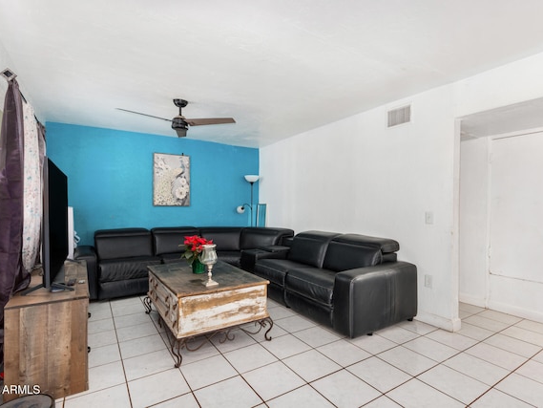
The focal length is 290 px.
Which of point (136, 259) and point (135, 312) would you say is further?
point (136, 259)

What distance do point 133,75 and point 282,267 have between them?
2.59 m

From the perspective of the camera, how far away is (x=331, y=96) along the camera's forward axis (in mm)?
3333

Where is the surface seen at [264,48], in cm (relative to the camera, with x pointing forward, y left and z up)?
(229, 5, 121)

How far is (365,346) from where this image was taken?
2.61m

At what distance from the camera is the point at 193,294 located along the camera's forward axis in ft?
7.61

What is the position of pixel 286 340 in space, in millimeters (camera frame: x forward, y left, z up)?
(2709, -143, -1257)

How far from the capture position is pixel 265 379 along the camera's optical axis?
2099 mm

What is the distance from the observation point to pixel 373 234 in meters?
3.71

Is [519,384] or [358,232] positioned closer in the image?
[519,384]

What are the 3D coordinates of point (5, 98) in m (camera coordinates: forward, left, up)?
(2.01, 1.78, 0.70)

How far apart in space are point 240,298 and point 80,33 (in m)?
2.34

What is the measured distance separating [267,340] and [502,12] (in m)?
3.01

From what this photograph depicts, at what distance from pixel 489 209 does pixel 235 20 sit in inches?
144

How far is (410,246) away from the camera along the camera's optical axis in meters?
3.27

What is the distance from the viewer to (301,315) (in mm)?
3328

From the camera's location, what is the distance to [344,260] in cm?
344

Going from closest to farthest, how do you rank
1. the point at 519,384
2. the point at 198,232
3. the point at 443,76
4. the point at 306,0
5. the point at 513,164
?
1. the point at 306,0
2. the point at 519,384
3. the point at 443,76
4. the point at 513,164
5. the point at 198,232

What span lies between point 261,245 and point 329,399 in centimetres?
321

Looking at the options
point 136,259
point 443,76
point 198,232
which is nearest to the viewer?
point 443,76

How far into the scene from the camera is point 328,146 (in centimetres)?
445

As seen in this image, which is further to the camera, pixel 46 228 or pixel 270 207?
pixel 270 207

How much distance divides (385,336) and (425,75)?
2.52 m
